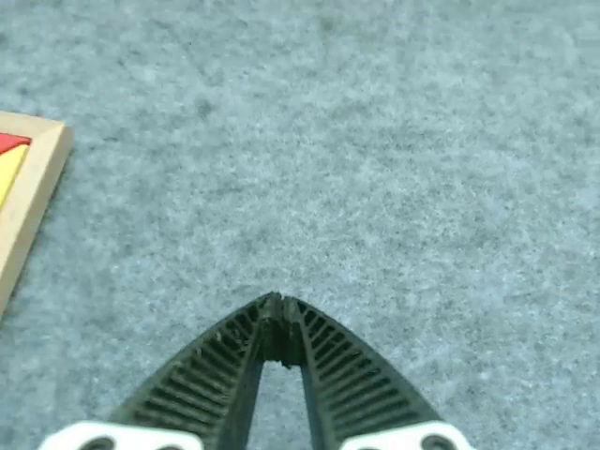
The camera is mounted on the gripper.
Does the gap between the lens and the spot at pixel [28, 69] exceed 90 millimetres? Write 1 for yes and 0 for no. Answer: 1
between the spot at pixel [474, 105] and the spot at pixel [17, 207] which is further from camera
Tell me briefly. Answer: My answer is the spot at pixel [474, 105].
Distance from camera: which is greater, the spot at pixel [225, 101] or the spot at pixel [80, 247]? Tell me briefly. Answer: The spot at pixel [225, 101] is further away.
